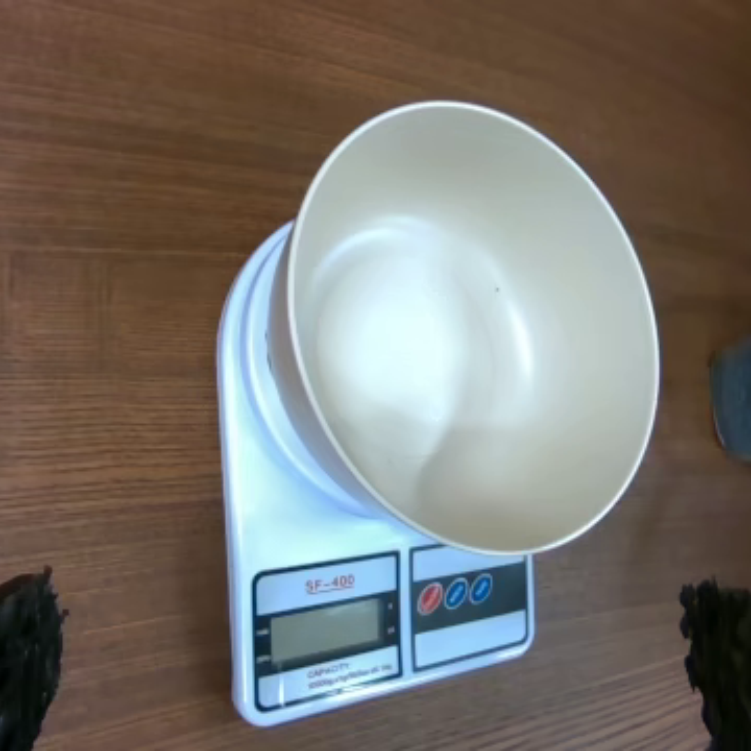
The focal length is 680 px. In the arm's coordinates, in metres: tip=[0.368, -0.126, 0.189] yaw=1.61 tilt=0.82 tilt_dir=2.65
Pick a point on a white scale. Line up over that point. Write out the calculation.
White scale: pixel (376, 612)
Spot straight below the gripper: (145, 558)
Gap right in the image: about 0.095 m
Gap up in the image: about -0.023 m
Image right, in the arm's axes = (cos(yaw), sin(yaw)) = (cos(1.61), sin(1.61)) = (-0.039, 0.999)
Image up, in the arm's axes = (-sin(yaw), cos(yaw)) = (-0.999, -0.039)
Move = gap right * image right + gap up * image up = 0.095 * (-0.039, 0.999) + (-0.023) * (-0.999, -0.039) = (0.019, 0.096) m
Target = tip + move = (0.368, -0.126) + (0.019, 0.096) = (0.387, -0.030) m
Distance to move = sqrt(0.019^2 + 0.096^2) = 0.098 m
Lined up already (within 0.02 m)? 0.098 >= 0.02, so no
